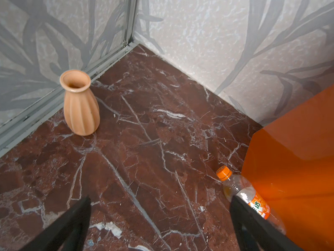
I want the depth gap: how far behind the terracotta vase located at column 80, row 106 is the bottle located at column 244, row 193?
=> 9.1 cm
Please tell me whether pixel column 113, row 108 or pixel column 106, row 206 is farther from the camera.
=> pixel column 113, row 108
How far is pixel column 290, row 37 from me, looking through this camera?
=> 37.7 cm
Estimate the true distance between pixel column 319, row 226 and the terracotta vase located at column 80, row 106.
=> 47.7 cm
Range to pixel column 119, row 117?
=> 33.6 cm
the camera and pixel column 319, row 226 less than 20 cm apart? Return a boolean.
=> false
